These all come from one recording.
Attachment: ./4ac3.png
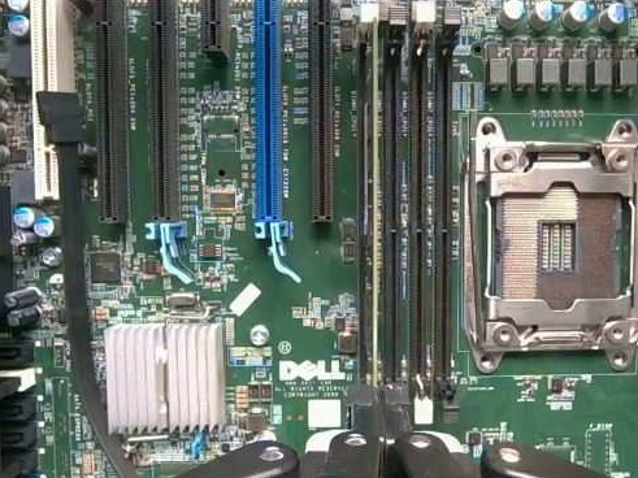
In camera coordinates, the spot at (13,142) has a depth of 20.7 cm.
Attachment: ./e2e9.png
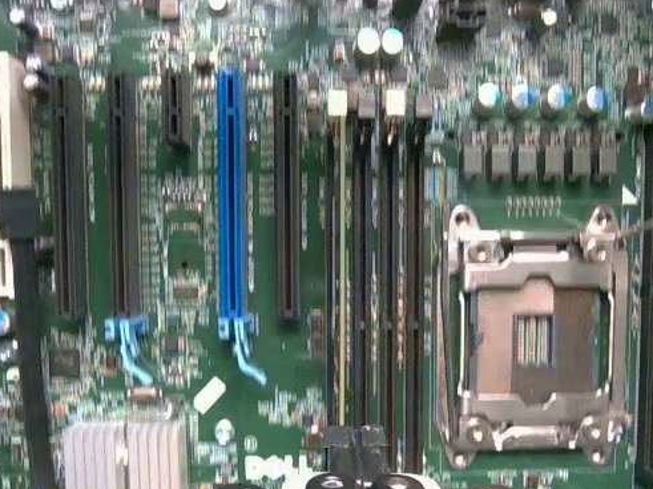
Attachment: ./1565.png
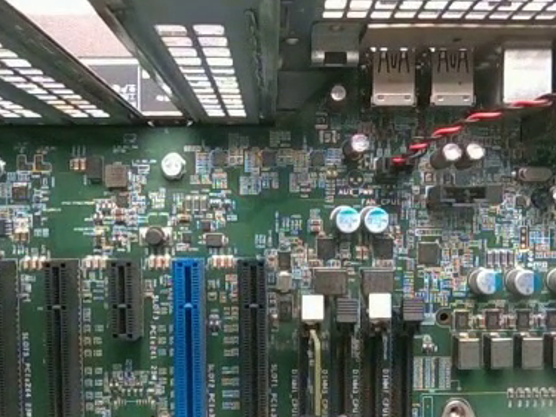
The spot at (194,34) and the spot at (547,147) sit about 13.7 cm from each other.
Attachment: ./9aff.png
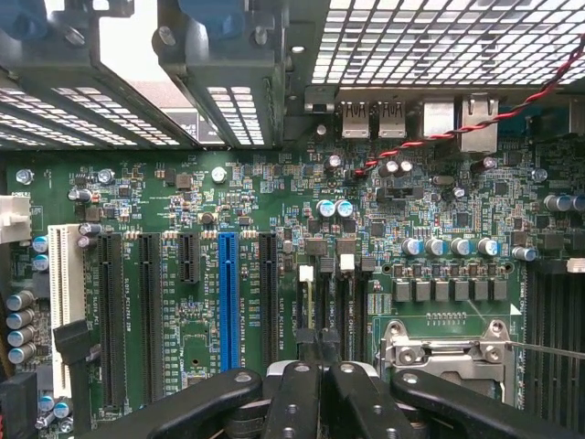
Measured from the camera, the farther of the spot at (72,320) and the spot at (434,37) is the spot at (72,320).
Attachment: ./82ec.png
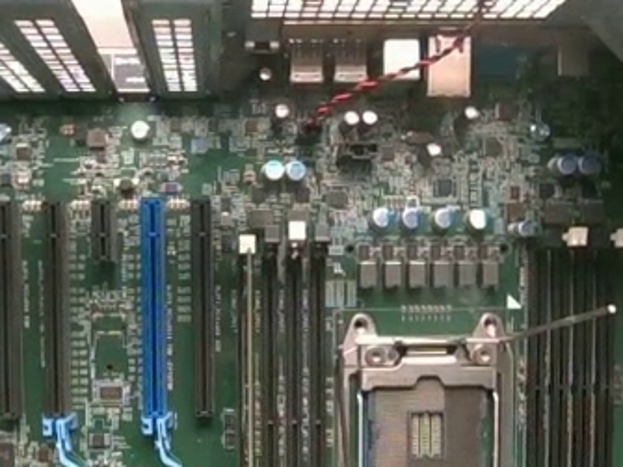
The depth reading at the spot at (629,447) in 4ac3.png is 20.8 cm.
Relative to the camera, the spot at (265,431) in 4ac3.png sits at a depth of 21.0 cm.
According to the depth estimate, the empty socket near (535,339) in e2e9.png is 20.2 cm from the camera.
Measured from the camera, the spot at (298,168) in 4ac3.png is 20.6 cm away.
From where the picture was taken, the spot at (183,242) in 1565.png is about 19.1 cm away.
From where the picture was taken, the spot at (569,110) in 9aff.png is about 16.8 cm away.
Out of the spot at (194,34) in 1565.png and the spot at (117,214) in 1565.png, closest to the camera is the spot at (194,34) in 1565.png.
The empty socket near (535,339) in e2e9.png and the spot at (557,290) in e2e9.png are 2.1 cm apart.
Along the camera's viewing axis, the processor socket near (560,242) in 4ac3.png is 20.3 cm out.
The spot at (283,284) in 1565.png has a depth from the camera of 18.9 cm.
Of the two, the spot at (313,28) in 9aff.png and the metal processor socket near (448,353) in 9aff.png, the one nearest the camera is the spot at (313,28) in 9aff.png.
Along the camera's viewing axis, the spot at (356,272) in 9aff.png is 18.7 cm out.
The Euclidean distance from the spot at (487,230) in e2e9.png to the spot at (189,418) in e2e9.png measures 13.7 cm.
